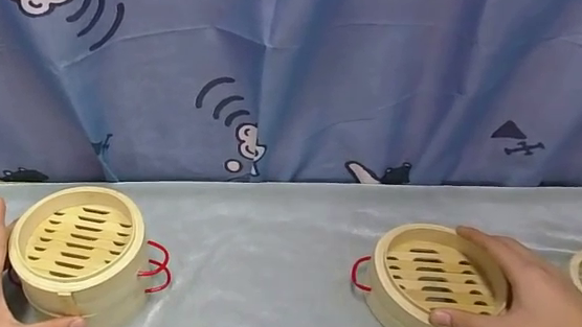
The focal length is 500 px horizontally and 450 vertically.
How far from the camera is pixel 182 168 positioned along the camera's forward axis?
2.215 ft

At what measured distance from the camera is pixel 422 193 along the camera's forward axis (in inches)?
27.85

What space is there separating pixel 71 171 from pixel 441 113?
1.539 ft

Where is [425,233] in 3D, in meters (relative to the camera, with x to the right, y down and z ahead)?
(0.141, 0.081, 0.604)

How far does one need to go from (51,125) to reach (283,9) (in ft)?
1.046

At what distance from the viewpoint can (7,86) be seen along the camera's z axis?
0.515 m

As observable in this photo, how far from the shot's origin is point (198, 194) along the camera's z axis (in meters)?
0.654

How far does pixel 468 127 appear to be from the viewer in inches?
26.04

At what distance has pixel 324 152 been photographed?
2.202ft

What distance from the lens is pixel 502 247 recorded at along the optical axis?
1.811ft

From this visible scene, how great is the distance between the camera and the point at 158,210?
2.073 ft

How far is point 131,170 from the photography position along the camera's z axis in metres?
0.660

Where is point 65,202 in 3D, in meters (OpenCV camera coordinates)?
(-0.244, 0.050, 0.522)

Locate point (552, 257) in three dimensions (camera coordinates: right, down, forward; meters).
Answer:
(0.296, 0.115, 0.683)
